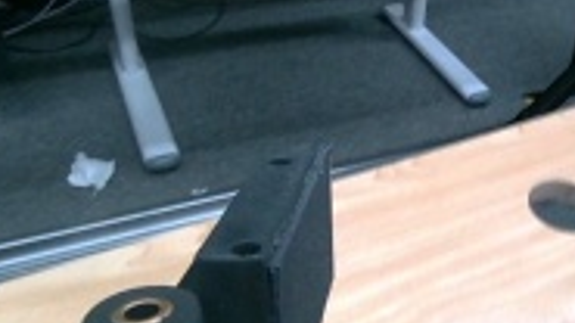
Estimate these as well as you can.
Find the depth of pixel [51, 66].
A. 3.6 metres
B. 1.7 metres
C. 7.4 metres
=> B
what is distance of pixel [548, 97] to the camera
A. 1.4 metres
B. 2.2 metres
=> A
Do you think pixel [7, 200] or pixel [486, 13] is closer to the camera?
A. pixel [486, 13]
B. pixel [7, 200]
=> B
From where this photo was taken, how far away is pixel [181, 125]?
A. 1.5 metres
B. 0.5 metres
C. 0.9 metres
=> A
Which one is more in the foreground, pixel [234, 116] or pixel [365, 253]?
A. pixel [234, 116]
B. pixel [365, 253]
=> B
